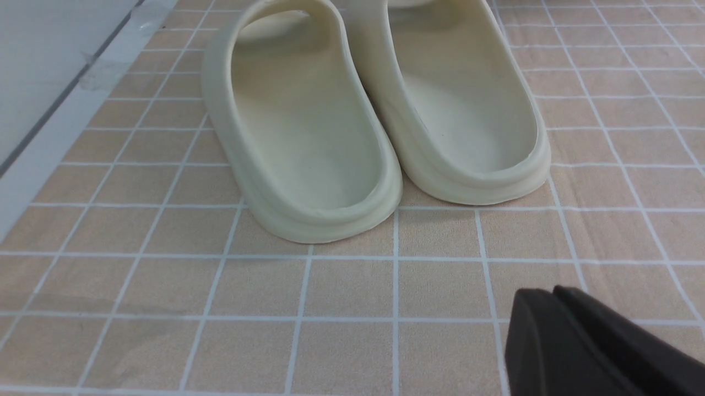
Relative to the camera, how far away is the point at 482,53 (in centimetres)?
35.0

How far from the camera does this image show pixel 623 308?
245mm

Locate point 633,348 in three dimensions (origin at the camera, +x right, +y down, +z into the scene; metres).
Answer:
(0.051, 0.027, 0.092)

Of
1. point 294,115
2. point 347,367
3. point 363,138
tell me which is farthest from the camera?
point 294,115

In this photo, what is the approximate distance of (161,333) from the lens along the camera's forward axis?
24.7 centimetres

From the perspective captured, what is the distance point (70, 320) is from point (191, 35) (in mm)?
312

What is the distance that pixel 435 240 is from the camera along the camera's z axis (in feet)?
0.922

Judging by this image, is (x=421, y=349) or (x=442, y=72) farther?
(x=442, y=72)

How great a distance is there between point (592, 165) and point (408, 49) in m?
0.157

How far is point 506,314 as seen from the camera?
0.245 m

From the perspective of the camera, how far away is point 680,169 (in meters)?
0.314

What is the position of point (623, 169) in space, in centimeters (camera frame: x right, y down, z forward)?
(16.9, -2.2, 31.6)

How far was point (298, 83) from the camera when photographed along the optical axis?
1.178 feet

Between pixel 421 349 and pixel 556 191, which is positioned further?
pixel 556 191

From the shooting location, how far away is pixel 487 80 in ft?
1.135

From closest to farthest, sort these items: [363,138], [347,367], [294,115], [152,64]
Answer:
[347,367]
[363,138]
[294,115]
[152,64]

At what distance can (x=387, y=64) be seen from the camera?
0.325 m

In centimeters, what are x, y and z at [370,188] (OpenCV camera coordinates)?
(0.8, -0.9, 27.8)

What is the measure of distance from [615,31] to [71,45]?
20.44 inches

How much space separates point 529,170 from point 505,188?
0.016m

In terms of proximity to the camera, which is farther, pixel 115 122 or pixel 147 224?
pixel 115 122

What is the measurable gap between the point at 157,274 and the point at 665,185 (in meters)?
0.303

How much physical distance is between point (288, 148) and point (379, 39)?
0.095m
